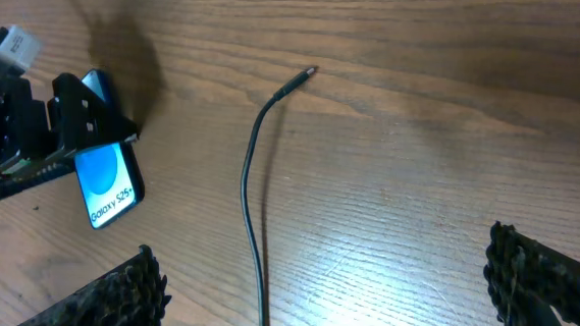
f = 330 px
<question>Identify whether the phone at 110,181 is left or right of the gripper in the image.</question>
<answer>Left.</answer>
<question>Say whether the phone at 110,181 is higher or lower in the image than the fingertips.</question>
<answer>Higher.</answer>
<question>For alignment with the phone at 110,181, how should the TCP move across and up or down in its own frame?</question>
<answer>Left 19.8 cm / down 8.8 cm.</answer>
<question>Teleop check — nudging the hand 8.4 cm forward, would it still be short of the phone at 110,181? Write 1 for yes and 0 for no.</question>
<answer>1</answer>
